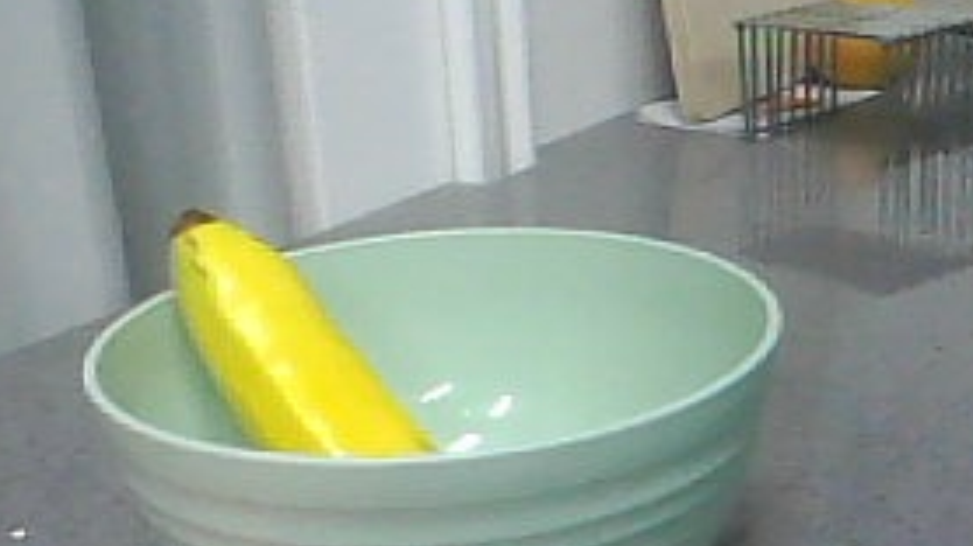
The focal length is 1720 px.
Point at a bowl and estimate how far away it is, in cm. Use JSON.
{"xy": [579, 369], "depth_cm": 57.9}
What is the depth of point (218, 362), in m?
0.527
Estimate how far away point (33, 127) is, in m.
0.797
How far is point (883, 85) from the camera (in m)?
1.161
